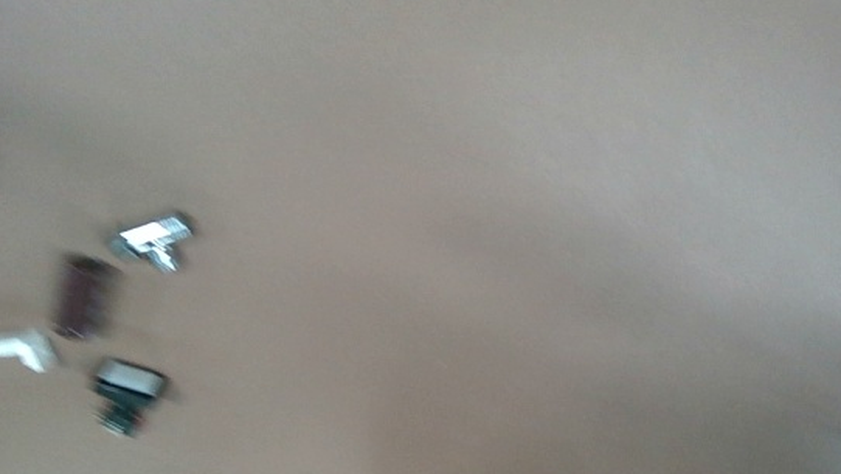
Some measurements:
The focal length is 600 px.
Determine the length of the dark brown block near (83, 296). Answer in cm. Roughly is fine.
Answer: 7
From this vantage point, how far off is the small black switch near (128, 390) (cm)? Roughly is fine.
Answer: 49
